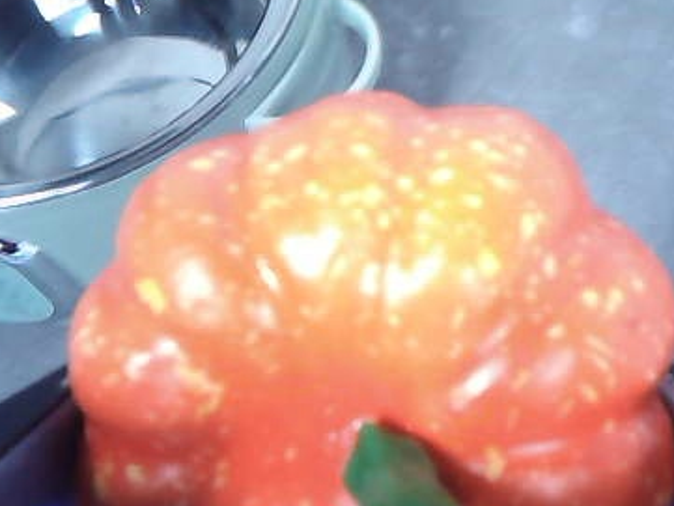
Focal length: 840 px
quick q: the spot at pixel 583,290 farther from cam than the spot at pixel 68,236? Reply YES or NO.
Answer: NO
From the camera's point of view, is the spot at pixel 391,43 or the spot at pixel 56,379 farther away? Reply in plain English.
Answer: Looks like the spot at pixel 391,43.
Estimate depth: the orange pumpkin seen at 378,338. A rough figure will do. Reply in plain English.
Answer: The camera is 4 inches from the orange pumpkin seen at 378,338.
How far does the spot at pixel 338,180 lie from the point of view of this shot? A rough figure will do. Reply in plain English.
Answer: Somewhere near 4 inches.
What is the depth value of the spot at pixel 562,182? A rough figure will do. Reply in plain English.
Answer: About 4 inches.
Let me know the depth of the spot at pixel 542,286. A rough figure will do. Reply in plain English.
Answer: I'd say 4 inches.
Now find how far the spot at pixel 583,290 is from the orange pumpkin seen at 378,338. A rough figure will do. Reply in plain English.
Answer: They're about 1 inch apart.
